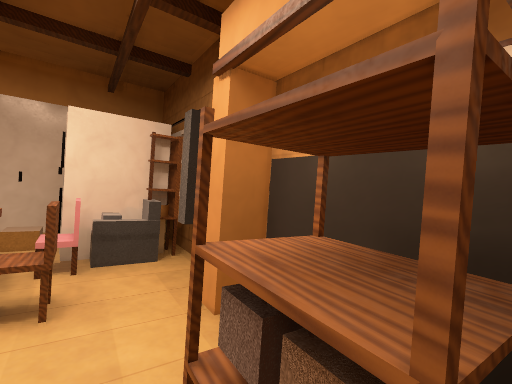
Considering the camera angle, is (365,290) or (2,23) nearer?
(365,290)

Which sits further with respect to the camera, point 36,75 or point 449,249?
point 36,75

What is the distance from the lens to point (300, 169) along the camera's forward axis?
2.235 metres

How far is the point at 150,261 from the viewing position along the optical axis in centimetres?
387.2

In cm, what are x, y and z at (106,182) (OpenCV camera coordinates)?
(-221.9, -14.1, 389.5)

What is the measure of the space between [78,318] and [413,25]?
3.275 m

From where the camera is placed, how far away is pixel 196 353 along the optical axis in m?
1.010

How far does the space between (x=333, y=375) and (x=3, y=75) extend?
22.925 ft

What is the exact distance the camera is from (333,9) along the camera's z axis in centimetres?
159.0

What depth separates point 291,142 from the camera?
1.039 m

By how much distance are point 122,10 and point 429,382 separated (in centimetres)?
451.4

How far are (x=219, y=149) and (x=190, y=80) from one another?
304.7 cm

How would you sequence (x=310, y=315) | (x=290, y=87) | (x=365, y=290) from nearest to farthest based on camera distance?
1. (x=310, y=315)
2. (x=365, y=290)
3. (x=290, y=87)

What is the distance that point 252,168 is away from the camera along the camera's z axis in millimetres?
2580

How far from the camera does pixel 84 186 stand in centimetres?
374.6

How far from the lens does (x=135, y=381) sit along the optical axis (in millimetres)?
1575

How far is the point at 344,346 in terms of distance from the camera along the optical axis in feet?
1.409

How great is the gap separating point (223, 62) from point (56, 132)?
4.790 meters

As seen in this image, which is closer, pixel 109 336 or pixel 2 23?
pixel 109 336

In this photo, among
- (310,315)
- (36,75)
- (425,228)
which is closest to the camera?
(425,228)

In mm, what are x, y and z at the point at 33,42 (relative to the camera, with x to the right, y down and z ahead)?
(-3778, -2538, 4456)

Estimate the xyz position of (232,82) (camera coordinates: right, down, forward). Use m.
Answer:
(-0.216, -1.005, 2.408)

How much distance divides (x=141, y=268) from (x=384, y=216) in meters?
3.192
